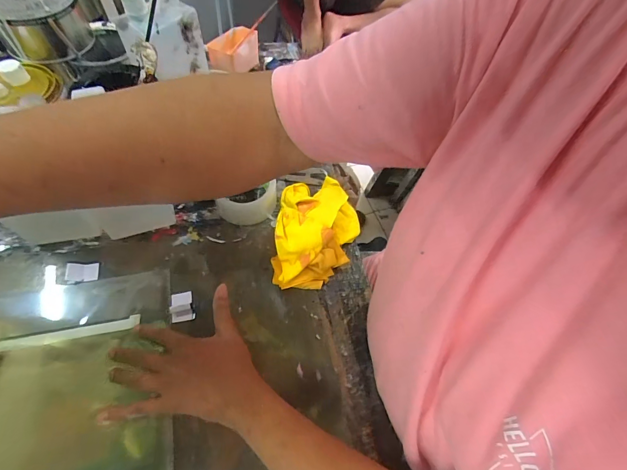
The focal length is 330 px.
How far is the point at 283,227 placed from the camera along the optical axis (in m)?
0.489

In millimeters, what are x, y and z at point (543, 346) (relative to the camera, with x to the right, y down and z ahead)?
(137, 67, 195)

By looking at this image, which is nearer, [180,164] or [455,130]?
[180,164]

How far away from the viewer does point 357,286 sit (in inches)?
19.10

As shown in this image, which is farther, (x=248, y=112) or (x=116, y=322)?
(x=116, y=322)

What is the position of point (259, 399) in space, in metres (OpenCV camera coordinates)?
(-0.058, 0.177, 0.351)

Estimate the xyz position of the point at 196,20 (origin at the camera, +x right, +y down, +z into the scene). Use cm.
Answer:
(-16.5, -30.1, 45.8)

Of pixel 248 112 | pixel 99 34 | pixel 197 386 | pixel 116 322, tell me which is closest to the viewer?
pixel 248 112

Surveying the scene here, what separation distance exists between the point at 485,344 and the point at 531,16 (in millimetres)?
205

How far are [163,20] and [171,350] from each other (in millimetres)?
416

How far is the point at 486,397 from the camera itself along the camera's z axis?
0.223m

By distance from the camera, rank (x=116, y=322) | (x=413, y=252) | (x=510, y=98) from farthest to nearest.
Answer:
(x=116, y=322), (x=413, y=252), (x=510, y=98)

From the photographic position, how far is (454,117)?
0.763 ft

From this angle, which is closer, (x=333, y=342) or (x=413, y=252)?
(x=413, y=252)

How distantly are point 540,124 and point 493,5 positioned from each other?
7.5 cm

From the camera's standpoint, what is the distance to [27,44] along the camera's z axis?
0.422m

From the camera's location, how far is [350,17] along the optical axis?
59.61 inches

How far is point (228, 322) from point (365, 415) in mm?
203

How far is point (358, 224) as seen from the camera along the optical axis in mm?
525

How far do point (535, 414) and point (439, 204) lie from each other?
154 mm

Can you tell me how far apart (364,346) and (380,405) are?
0.238 ft

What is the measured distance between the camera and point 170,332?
0.400m

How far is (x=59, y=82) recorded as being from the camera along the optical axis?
0.435 metres
